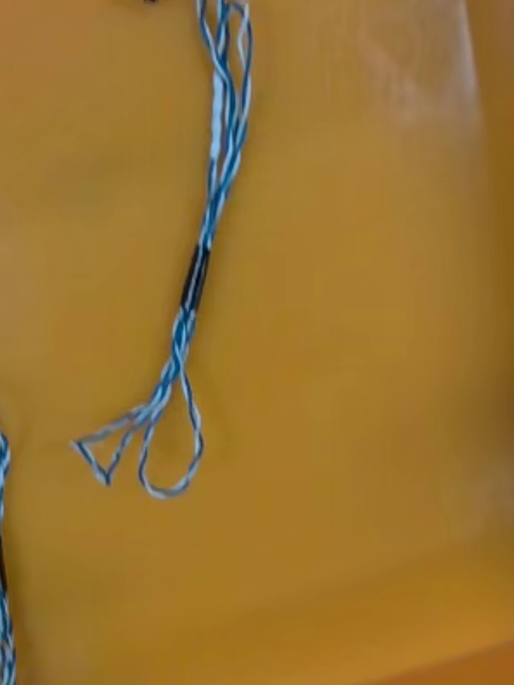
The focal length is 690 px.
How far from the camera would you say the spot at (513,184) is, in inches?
8.5 inches

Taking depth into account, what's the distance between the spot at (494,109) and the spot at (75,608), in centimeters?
21.2 centimeters

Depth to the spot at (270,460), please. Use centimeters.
22.7 centimeters

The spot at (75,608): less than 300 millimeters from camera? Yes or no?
Yes

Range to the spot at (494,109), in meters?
0.211 meters

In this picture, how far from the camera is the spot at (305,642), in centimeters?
24.2 centimeters

